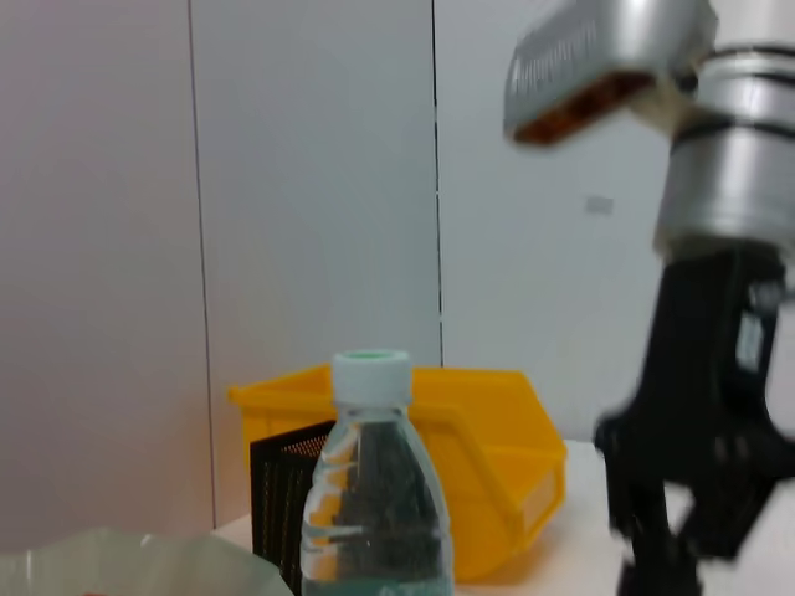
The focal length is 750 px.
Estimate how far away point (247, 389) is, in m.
0.565
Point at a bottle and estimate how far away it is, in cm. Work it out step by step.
Pixel: (373, 497)
Edges: (314, 473), (436, 473)
Size in pixels = 436 − 314 = 122 px
True size ≈ 4.8 cm
Depth = focal length × true size ÷ size in pixels = 750 × 4.8 ÷ 122 = 29.5 cm
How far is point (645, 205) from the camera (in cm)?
84.7
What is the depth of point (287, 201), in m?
0.707
